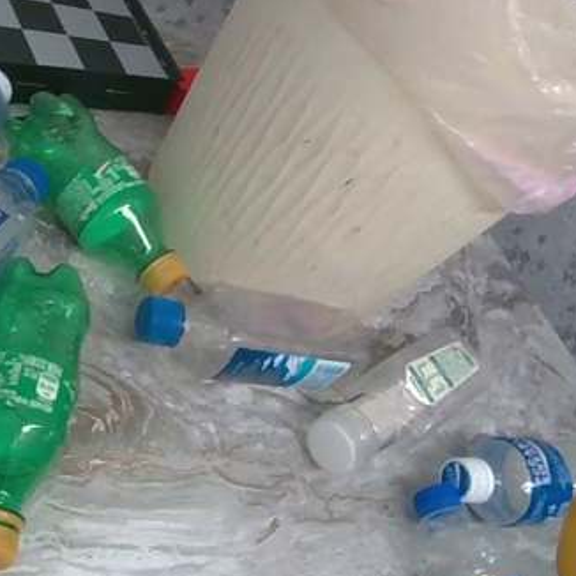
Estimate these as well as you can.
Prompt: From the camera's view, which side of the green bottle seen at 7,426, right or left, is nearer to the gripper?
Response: Right.

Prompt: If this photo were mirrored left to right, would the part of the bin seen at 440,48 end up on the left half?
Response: Yes.

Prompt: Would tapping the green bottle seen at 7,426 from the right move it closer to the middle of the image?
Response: No.

